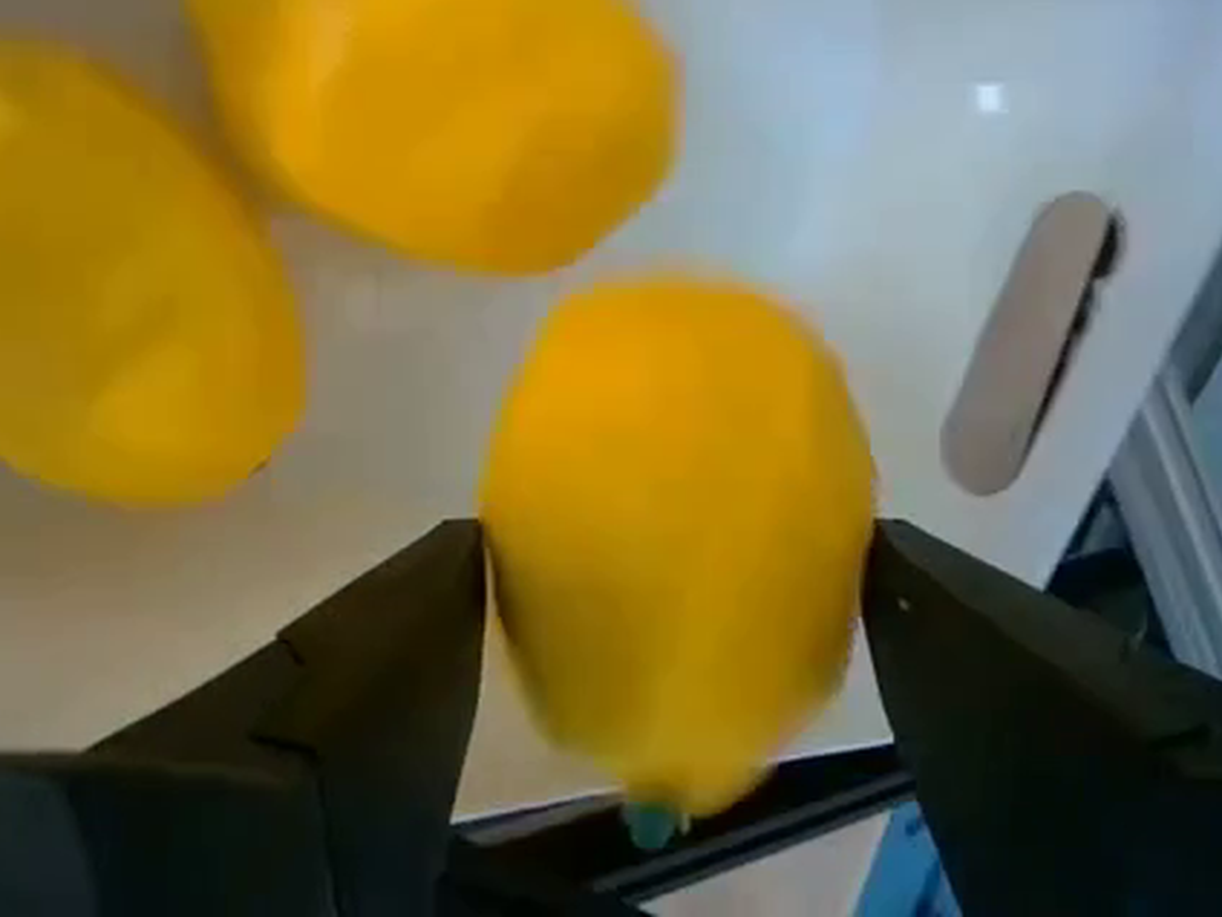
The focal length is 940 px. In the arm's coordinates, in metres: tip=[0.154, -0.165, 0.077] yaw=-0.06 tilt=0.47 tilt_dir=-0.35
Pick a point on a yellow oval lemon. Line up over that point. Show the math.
Yellow oval lemon: at (675, 529)
Spot straight below the gripper: (685, 568)
Error right in the picture: about -0.006 m
Error up in the picture: about 0.012 m
Picture right, in the arm's axes = (cos(yaw), sin(yaw)) = (cos(-0.06), sin(-0.06)) = (0.998, -0.060)
Picture up, in the arm's axes = (-sin(yaw), cos(yaw)) = (0.060, 0.998)
Move = error right * picture right + error up * picture up = -0.006 * (0.998, -0.060) + 0.012 * (0.060, 0.998) = (-0.005, 0.012) m
New position = tip + move = (0.154, -0.165) + (-0.005, 0.012) = (0.149, -0.153) m
Length of the move = sqrt((-0.005)^2 + 0.012^2) = 0.013 m
Lined up before moving (within 0.02 m)? 0.013 < 0.02, so yes
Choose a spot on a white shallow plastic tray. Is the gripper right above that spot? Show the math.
White shallow plastic tray: at (1056, 53)
Spot straight below the gripper: (685, 568)
Error right in the picture: about 0.083 m
Error up in the picture: about 0.049 m
Picture right, in the arm's axes = (cos(yaw), sin(yaw)) = (cos(-0.06), sin(-0.06)) = (0.998, -0.060)
Picture up, in the arm's axes = (-sin(yaw), cos(yaw)) = (0.060, 0.998)
Move = error right * picture right + error up * picture up = 0.083 * (0.998, -0.060) + 0.049 * (0.060, 0.998) = (0.086, 0.044) m
New position = tip + move = (0.154, -0.165) + (0.086, 0.044) = (0.240, -0.121) m
Length of the move = sqrt(0.086^2 + 0.044^2) = 0.097 m
Lined up (within 0.02 m)? 0.097 >= 0.02, so no
